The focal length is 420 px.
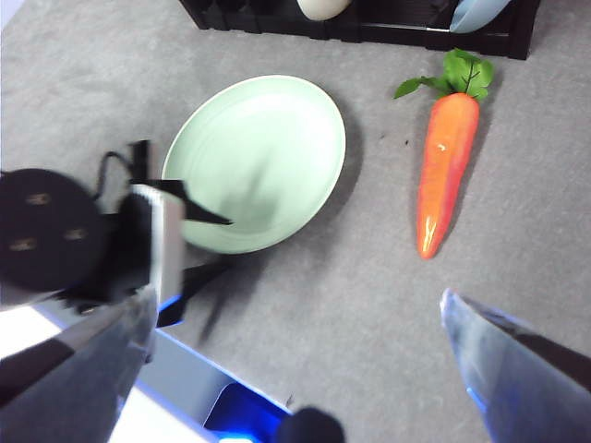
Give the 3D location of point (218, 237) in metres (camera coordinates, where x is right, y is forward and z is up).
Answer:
(-0.083, 0.410, -0.017)

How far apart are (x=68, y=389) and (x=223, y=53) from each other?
0.497 meters

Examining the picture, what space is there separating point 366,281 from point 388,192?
84 millimetres

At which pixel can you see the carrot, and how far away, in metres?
(446, 166), 0.335 metres

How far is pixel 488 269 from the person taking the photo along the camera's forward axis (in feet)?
1.056

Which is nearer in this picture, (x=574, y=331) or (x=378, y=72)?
(x=574, y=331)

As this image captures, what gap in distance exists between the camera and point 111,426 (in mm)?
104

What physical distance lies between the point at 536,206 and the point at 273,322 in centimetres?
23.5

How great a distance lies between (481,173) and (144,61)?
458mm

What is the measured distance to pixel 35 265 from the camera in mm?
202

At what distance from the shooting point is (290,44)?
48.6 centimetres

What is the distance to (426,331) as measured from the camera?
1.051 feet

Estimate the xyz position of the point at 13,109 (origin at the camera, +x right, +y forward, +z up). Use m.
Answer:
(-0.437, 0.630, 0.168)

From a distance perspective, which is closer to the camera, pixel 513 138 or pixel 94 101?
pixel 513 138

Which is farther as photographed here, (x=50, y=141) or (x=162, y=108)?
(x=50, y=141)

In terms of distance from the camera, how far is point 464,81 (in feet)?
1.169

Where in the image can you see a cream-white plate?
(323,8)

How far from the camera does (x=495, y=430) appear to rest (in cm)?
10.6

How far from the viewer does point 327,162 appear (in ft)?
1.310
